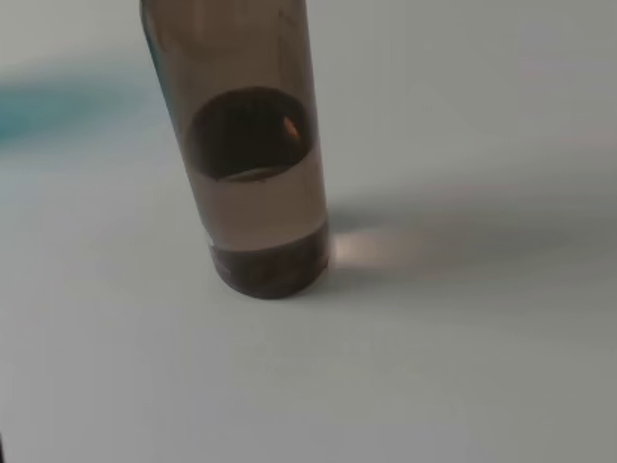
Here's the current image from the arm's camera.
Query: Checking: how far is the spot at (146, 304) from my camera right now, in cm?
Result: 45.6 centimetres
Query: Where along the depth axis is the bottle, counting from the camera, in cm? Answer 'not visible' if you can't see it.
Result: 35.5 centimetres
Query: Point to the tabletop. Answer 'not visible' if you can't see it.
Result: (566, 298)
